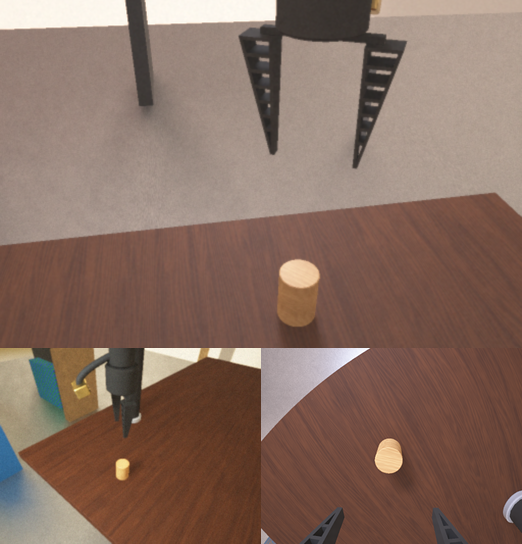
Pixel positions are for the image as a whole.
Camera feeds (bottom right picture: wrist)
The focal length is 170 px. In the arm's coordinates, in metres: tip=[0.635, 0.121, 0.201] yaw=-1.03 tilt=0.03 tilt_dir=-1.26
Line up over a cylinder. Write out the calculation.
Cylinder: at (388, 456)
Spot straight below the gripper: (390, 456)
Gap right in the picture ≈ -0.002 m
Gap up in the picture ≈ 0.001 m
Picture right, in the arm's axes = (cos(yaw), sin(yaw)) = (cos(-1.03), sin(-1.03)) = (0.515, -0.857)
Picture up, in the arm's axes = (-sin(yaw), cos(yaw)) = (0.857, 0.515)
Move = gap right × picture right + gap up × picture up = -0.002 × (0.515, -0.857) + 0.001 × (0.857, 0.515) = (0.000, 0.002) m
New position = tip + move = (0.635, 0.121) + (0.000, 0.002) = (0.635, 0.123) m
Distance to move = √(0.000² + 0.002²) = 0.002 m
Already lined up (within 0.02 m)? 0.002 < 0.02, so yes
